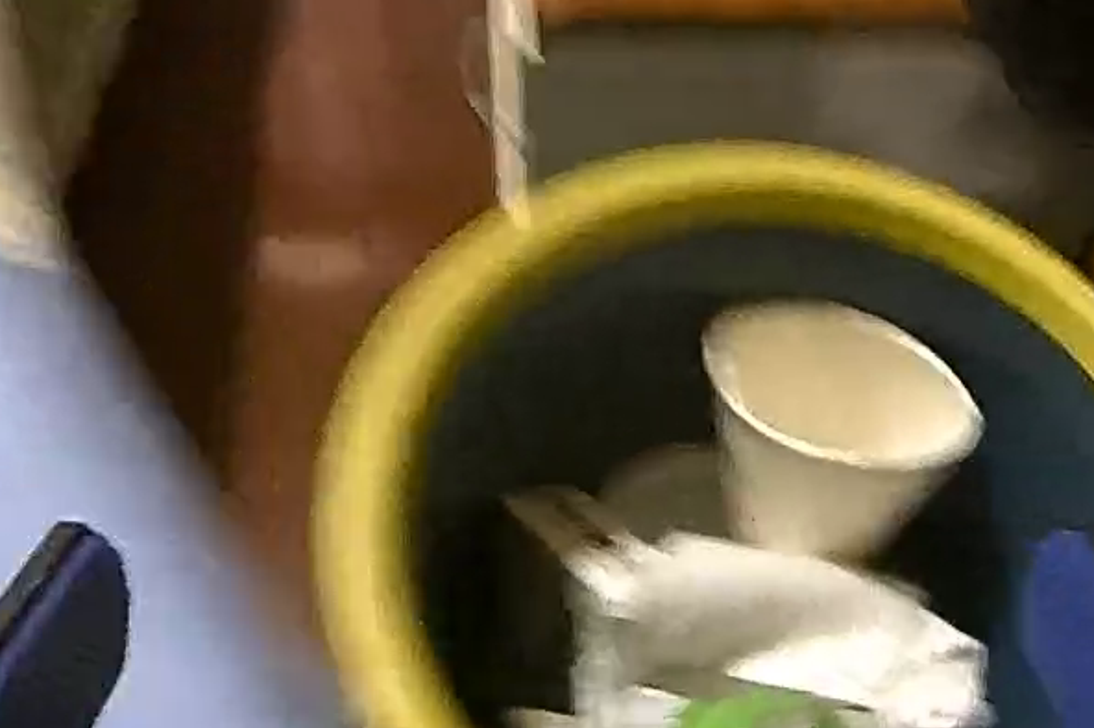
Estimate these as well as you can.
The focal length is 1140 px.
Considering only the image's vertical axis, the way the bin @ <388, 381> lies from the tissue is up.
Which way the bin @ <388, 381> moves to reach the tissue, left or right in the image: right.
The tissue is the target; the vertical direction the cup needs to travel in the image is down.
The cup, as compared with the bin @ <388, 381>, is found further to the right in the image.
